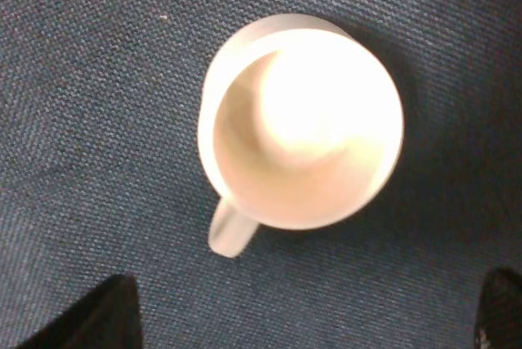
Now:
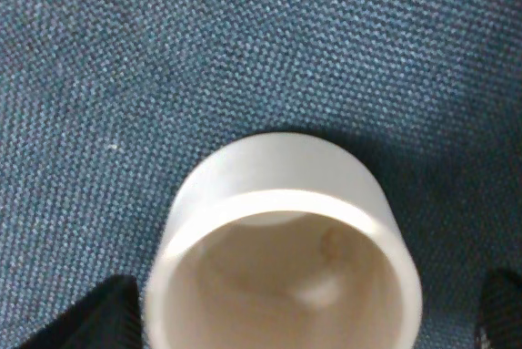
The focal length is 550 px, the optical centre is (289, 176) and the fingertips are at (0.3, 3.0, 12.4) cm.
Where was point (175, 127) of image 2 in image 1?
[214, 5]
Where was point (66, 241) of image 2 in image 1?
[114, 98]
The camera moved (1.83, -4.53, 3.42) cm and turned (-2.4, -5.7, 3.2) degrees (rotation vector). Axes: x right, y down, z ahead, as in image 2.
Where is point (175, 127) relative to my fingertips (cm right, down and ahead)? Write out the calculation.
Same point in image 1: (214, 5)
Lens distortion: small
Without the rotation = (214, 5) rotated by (2.4, 5.7, -3.2) degrees = (258, -16)
Disparity in y = -16 - 127 = -143 px
Pixels from centre = -16 - 176 = -192 px
Depth = (focal length · move down - pixels from centre · move ahead) / disparity = (550 · (-4.53) - (-192) · 3.42) / (-143) = (-2491.5 - (-656.64)) / (-143) = -1834.86 / (-143) = 12.8 cm
Right of the camera = (x - centre x) · depth / focal length = (175 - 289) · 12.8 / 550 = -2.7 cm
Down from the camera = (y - centre y) · depth / focal length = (127 - 176) · 12.8 / 550 = -1.1 cm
From the fingertips = (right, down, depth) - fingertips = (-2.7, -1.1, 12.8) - (0.3, 3.0, 12.4) = (-3.0, -4.1, 0.4) cm
Would the fingertips close on that exact spot? no
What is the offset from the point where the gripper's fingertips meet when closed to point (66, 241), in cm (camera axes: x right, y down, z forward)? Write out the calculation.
Same point in image 1: (114, 98)
Lens distortion: small
Without the rotation = (114, 98) rotated by (2.4, 5.7, -3.2) degrees = (167, 85)
Disparity in y = 85 - 241 = -156 px
Pixels from centre = 85 - 176 = -91 px
Depth = (focal length · move down - pixels from centre · move ahead) / disparity = (550 · (-4.53) - (-91) · 3.42) / (-156) = (-2491.5 - (-311.22)) / (-156) = -2180.28 / (-156) = 14.0 cm
Right of the camera = (x - centre x) · depth / focal length = (66 - 289) · 14.0 / 550 = -5.7 cm
Down from the camera = (y - centre y) · depth / focal length = (241 - 176) · 14.0 / 550 = 1.7 cm
From the fingertips = (right, down, depth) - fingertips = (-5.7, 1.7, 14.0) - (0.3, 3.0, 12.4) = (-6.0, -1.3, 1.6) cm
Would the fingertips close on that exact spot? no
